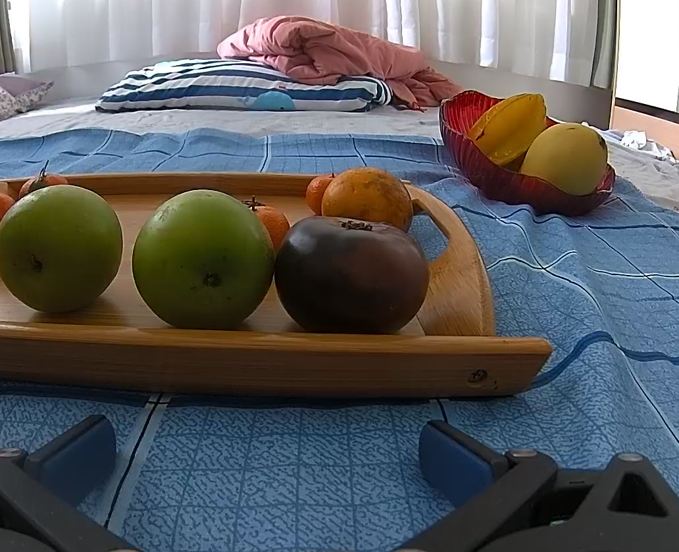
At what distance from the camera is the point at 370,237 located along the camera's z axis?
19.2 centimetres

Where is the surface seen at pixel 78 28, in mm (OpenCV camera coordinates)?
(-898, -914, 1422)

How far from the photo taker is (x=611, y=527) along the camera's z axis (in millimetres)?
59

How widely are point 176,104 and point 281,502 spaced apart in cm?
111.7

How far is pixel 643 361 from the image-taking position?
0.214 meters

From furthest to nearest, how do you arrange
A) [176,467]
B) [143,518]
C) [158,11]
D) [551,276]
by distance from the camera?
[158,11], [551,276], [176,467], [143,518]

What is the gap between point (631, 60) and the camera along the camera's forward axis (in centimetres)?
132.4

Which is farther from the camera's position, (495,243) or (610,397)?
(495,243)

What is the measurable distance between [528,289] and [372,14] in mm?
1552

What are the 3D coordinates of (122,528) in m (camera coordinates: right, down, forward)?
(-0.059, 0.070, 0.114)

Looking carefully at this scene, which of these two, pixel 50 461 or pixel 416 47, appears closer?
pixel 50 461

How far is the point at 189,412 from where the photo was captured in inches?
6.55

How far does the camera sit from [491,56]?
1566 mm

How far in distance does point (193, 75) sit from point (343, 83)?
36.6cm

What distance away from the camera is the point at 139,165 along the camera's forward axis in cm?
47.7

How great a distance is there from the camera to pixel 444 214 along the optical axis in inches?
11.22

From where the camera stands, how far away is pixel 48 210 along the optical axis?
183mm

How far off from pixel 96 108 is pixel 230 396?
118.9 centimetres

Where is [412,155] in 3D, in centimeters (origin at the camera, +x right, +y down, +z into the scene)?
(9.3, -15.0, 59.9)

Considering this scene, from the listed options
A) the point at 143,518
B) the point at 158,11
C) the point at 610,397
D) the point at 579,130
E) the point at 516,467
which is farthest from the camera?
the point at 158,11

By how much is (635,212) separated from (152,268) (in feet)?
1.626

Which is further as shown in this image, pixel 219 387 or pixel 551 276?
pixel 551 276

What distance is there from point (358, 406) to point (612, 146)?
109.7 centimetres
